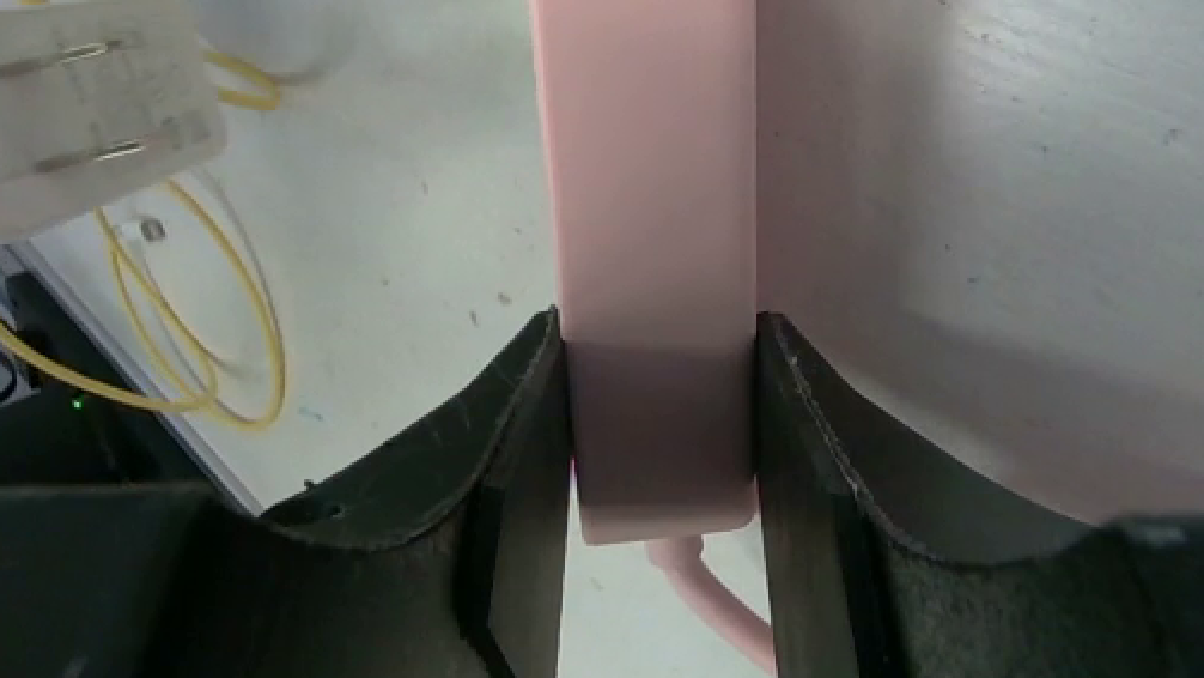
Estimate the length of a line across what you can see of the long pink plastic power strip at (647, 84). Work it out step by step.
Physical size ≈ 2.6 cm
Edges: (539, 87), (752, 83)
Size in pixels = √((752 − 539)² + (87 − 83)²) = 213 px
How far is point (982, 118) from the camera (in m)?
0.126
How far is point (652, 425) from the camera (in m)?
0.131
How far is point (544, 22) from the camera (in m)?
0.111
